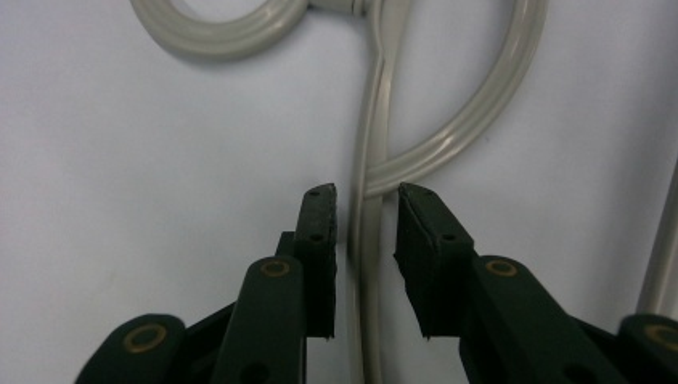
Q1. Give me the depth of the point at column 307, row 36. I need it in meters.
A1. 0.114 m from the camera.

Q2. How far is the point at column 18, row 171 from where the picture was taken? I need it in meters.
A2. Somewhere near 0.116 m.

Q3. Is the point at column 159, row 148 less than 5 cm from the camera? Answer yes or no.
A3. no

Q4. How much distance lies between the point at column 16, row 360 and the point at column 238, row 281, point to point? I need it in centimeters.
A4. My estimate is 7.8 cm.

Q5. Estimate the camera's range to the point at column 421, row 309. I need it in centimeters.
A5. Looks like 7.5 cm.

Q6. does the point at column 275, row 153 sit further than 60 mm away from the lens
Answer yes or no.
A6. yes

